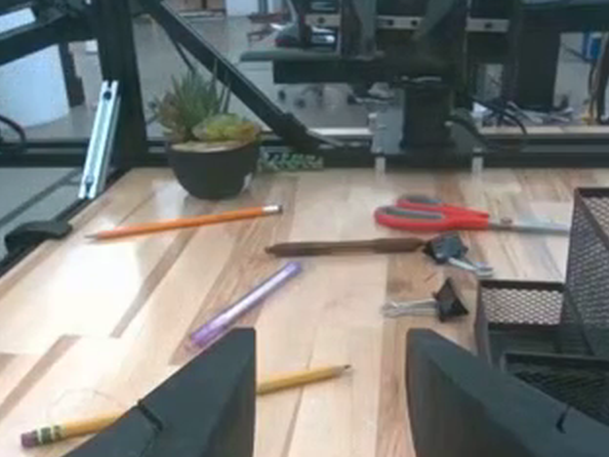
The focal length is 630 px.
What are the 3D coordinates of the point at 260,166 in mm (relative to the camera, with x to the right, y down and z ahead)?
(-53, -73, 756)

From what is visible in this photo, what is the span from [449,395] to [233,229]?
52.3 centimetres

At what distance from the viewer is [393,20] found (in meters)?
0.545

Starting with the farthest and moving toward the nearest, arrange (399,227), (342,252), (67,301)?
(399,227)
(342,252)
(67,301)

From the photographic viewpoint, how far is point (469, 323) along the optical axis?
0.435 m

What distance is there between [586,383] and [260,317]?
0.706ft

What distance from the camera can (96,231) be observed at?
608mm

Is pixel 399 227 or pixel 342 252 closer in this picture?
pixel 342 252

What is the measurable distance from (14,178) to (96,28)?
251mm

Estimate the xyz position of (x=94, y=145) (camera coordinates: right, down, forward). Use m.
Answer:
(-0.243, -0.096, 0.724)

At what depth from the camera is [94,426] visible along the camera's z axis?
34.3cm

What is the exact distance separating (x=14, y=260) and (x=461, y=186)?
1.480 ft

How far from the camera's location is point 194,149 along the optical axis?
0.641 metres

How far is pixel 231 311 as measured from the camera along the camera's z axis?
1.466 ft

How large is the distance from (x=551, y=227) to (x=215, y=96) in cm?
36.6

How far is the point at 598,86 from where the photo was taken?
151.7 centimetres

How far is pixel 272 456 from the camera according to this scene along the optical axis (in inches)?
12.73

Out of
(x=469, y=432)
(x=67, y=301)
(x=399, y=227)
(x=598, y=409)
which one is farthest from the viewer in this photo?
(x=399, y=227)

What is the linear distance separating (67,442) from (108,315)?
13.6 cm

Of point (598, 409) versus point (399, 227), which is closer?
point (598, 409)

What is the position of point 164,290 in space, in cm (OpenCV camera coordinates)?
(-11.0, 4.8, 49.3)

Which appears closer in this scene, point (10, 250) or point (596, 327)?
point (596, 327)

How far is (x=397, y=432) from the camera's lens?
33.8 centimetres
